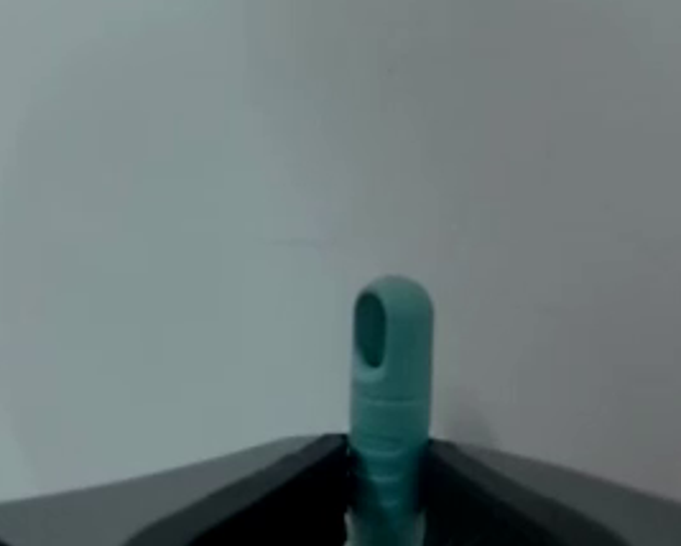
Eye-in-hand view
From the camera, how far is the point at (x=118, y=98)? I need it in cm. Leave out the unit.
17.0

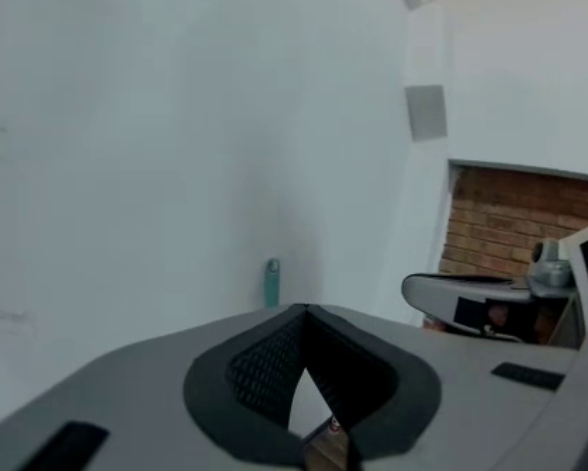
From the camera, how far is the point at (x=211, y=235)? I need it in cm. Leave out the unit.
28.8

